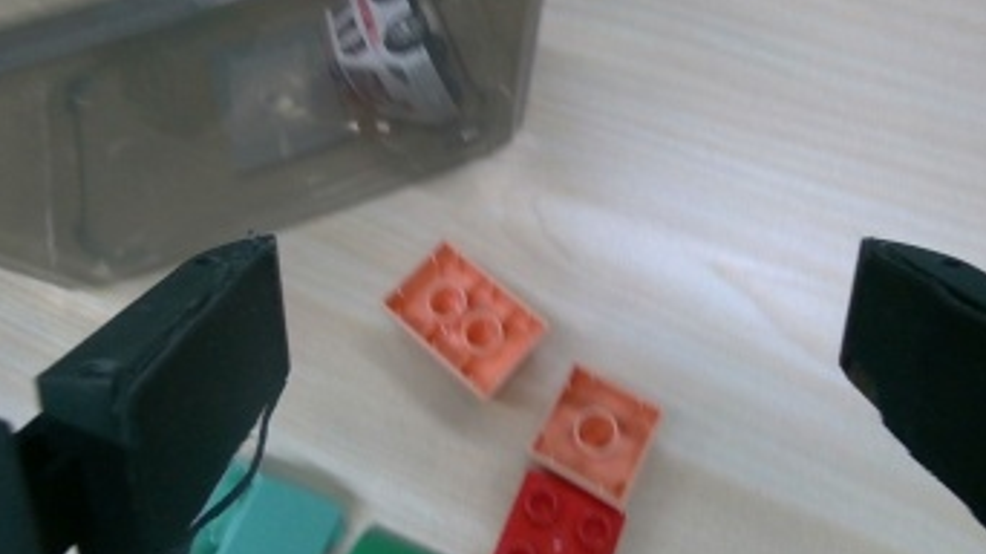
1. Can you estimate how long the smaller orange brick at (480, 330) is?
around 47 mm
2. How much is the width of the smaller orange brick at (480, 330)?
around 31 mm
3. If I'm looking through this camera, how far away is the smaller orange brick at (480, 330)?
around 206 mm
